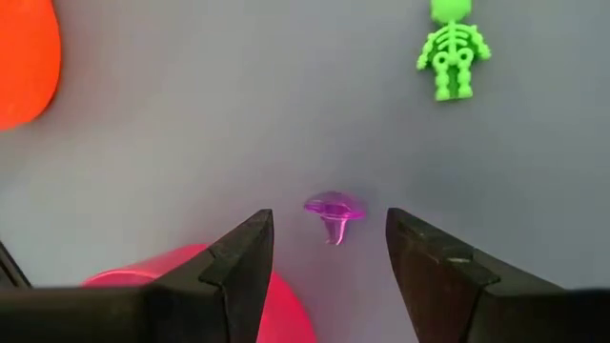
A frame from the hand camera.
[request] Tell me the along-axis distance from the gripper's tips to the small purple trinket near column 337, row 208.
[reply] ~0.7 in
